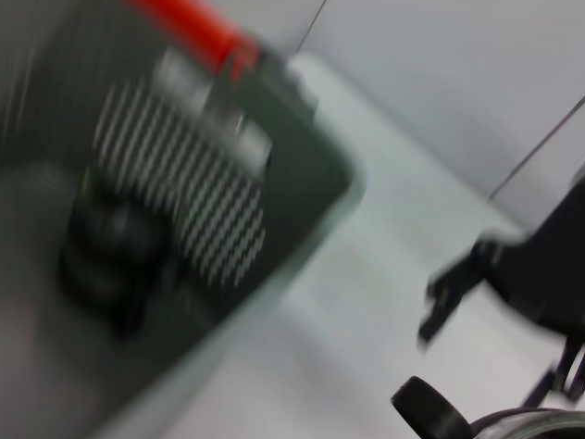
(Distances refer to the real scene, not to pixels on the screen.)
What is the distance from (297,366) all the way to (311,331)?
0.141ft

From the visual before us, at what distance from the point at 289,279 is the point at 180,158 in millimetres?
169

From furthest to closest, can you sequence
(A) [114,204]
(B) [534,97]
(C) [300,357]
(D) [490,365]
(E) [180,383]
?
(B) [534,97], (D) [490,365], (C) [300,357], (A) [114,204], (E) [180,383]

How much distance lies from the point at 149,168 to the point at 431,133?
1.768 feet

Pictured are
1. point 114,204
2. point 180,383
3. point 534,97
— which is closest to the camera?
point 180,383

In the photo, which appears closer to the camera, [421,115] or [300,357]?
[300,357]

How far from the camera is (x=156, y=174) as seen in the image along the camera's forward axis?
0.446m

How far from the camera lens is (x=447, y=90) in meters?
0.831

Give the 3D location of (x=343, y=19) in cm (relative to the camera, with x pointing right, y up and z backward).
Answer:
(7.8, 30.3, -86.5)

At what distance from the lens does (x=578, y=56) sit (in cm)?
74.0

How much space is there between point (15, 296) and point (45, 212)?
84mm

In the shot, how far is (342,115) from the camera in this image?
2.691 feet

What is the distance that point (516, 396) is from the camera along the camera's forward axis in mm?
586

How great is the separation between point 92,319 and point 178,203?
10.8 centimetres

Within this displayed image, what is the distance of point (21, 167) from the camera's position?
468 mm

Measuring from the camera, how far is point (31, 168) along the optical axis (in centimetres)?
47.4

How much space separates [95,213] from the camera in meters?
0.376

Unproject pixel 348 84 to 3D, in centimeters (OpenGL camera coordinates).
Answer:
(8.8, 21.3, -89.6)

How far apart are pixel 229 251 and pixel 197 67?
0.461ft

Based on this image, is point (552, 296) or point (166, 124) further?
point (166, 124)

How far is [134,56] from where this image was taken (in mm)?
414

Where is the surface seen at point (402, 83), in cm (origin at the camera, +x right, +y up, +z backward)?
(16.6, 20.5, -85.9)
